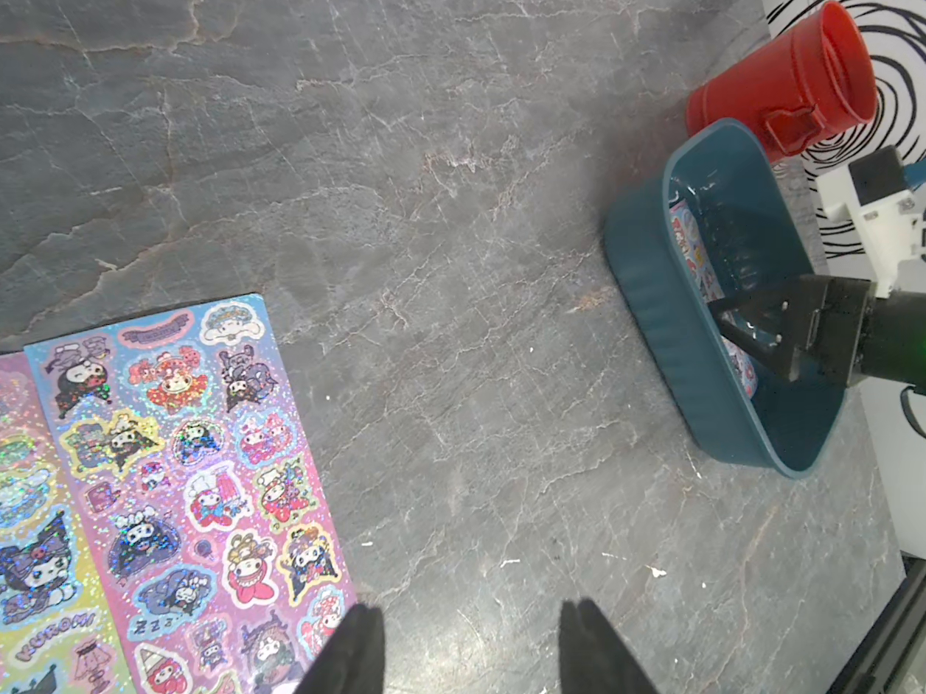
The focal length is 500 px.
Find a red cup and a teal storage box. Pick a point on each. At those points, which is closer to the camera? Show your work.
Red cup: pixel (801, 90), depth ≈ 38.7 cm
Teal storage box: pixel (767, 247), depth ≈ 43.0 cm
Compare the depths: 38.7 < 43.0
Closer to the camera: red cup
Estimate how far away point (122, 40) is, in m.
0.223
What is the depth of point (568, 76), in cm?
38.5
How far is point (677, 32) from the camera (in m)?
0.484
